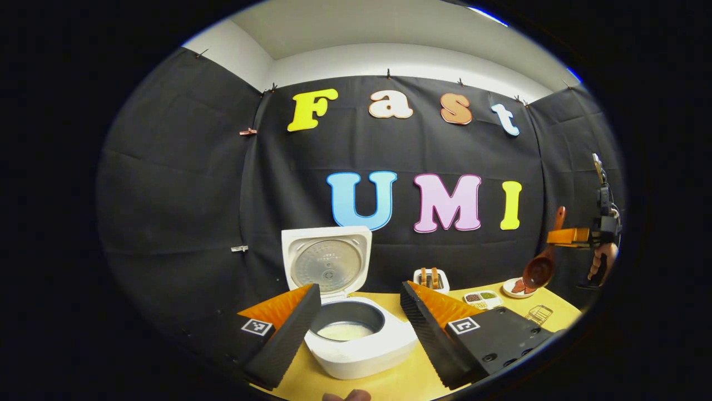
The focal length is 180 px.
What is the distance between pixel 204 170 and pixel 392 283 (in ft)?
3.65

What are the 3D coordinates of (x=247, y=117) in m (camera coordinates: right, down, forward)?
(-0.675, -0.597, 0.832)

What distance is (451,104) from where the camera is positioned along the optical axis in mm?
759

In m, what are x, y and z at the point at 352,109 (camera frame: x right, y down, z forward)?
(-0.021, -0.572, 0.847)

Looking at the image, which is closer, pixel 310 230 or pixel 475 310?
pixel 475 310

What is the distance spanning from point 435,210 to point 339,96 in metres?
0.88

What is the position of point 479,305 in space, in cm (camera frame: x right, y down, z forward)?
(48.3, 45.5, 45.6)

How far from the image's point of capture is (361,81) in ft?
2.79

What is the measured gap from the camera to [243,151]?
85.0 cm

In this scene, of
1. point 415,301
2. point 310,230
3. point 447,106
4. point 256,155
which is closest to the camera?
point 415,301

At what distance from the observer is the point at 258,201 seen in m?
0.87

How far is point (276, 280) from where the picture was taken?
850 mm

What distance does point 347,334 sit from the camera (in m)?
0.38

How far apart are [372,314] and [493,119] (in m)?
1.21

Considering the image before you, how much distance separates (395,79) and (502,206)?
1.02 meters

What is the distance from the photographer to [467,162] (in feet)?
2.43

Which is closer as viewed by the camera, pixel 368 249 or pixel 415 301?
pixel 415 301

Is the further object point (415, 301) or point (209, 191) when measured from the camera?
point (209, 191)

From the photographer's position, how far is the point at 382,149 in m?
0.82

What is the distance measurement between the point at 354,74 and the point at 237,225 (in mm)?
1248

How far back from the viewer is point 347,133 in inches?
33.23

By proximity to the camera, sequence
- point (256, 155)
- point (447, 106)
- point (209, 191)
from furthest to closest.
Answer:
point (256, 155)
point (447, 106)
point (209, 191)

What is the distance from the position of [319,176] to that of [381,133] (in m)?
0.40
